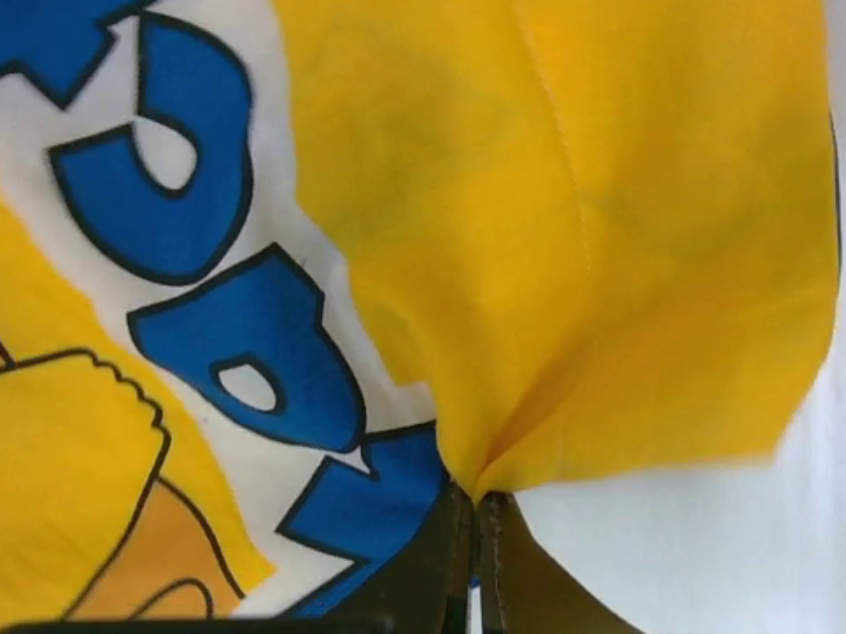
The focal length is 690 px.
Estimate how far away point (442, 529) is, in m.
0.113
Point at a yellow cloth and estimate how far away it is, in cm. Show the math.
Position in the image: (571, 190)
Endpoints: (338, 246), (834, 209)
Apparent span = √((834 - 338)² + (246 - 209)²) = 497 px
Physical span ≈ 9.2 cm
Depth = focal length × physical span / apparent span = 690 × 9.2 / 497 = 12.8 cm
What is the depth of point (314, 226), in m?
0.133
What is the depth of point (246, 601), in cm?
16.0
